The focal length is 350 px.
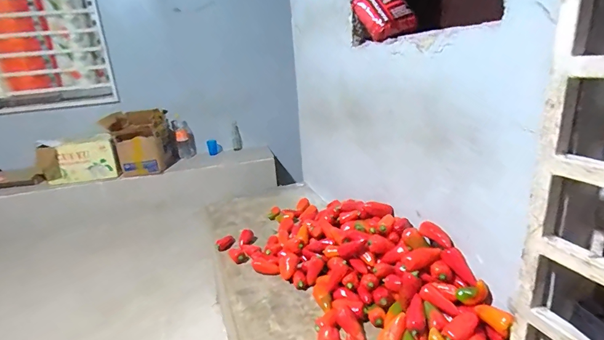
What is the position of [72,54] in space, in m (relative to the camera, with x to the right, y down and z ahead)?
(-1.356, -0.683, 2.046)

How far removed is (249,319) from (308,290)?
154 mm

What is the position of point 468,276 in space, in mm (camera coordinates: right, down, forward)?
(326, 208, 679)

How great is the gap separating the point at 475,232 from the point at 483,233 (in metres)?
0.017

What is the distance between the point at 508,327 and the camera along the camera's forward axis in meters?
0.569

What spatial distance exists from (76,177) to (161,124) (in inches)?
22.60

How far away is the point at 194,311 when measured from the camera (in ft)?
4.670

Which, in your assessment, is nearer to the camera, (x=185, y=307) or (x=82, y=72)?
(x=185, y=307)

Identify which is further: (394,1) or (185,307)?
(185,307)

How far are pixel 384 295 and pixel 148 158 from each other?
190.7 centimetres

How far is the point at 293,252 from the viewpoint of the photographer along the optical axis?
0.927 m

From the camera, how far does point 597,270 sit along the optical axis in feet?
1.396

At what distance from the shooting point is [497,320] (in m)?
0.591

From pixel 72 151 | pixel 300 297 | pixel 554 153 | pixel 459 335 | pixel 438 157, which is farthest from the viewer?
pixel 72 151

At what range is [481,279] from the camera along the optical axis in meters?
0.631

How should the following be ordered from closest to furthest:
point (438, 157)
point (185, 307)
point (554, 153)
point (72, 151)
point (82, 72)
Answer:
point (554, 153)
point (438, 157)
point (185, 307)
point (72, 151)
point (82, 72)

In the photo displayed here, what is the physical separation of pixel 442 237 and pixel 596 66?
0.411 metres

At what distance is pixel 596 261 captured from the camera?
43.0cm

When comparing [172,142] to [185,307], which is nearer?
[185,307]

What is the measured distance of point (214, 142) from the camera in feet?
8.675

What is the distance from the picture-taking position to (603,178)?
1.328ft

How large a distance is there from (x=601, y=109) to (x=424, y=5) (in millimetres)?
716

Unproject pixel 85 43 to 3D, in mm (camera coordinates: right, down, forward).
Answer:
(-1372, -804, 2195)
